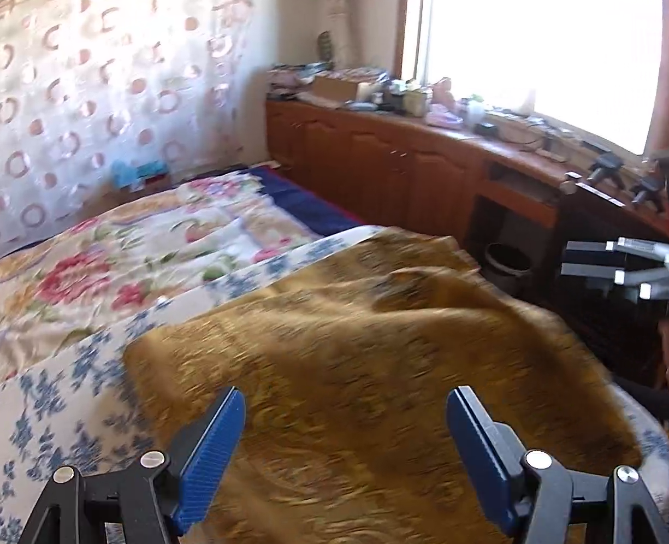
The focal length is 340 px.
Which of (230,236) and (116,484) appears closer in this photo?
(116,484)

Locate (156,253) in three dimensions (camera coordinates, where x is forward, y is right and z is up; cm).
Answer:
(86.2, -50.5, 6.4)

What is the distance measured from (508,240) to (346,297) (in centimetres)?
143.3

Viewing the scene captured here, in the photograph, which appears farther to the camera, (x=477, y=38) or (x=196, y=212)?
(x=477, y=38)

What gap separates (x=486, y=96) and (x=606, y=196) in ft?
3.786

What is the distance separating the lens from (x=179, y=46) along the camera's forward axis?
4.606 feet

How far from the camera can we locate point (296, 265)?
359 millimetres

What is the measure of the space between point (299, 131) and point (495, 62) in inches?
45.17

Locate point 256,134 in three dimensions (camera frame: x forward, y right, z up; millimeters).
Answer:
(2045, -508, 909)

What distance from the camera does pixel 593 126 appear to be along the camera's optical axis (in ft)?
3.485

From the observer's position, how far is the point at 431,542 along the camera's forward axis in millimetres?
131

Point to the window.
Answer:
(533, 33)

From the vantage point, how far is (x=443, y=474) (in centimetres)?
15.6

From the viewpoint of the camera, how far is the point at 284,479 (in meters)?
0.160

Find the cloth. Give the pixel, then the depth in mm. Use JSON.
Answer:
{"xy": [353, 377], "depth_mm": 185}

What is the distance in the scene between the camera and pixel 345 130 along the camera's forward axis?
1578 millimetres

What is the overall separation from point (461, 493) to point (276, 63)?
230.0 cm

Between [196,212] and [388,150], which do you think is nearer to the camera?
[196,212]

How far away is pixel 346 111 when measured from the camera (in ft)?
5.013
